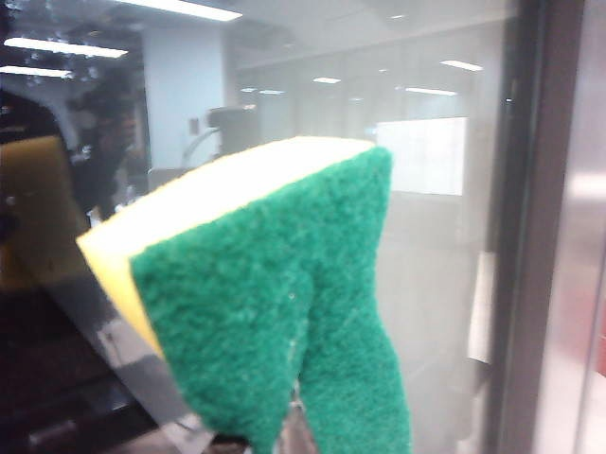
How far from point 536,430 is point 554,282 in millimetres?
225

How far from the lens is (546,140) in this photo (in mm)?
556

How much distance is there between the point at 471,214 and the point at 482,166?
0.07m

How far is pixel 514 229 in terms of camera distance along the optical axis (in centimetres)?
59.4

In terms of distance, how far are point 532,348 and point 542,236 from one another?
15.9cm

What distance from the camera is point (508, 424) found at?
0.64m

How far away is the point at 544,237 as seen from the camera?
571 millimetres

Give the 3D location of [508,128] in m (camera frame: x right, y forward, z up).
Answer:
(0.263, 0.575, 0.133)

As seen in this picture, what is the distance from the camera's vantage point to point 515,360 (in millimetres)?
622

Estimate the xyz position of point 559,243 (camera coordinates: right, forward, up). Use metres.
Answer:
(0.325, 0.567, -0.020)

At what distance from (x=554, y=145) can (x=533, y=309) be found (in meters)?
0.22

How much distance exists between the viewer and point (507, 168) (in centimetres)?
58.7

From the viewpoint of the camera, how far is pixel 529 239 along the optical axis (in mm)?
584

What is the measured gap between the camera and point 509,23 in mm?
533
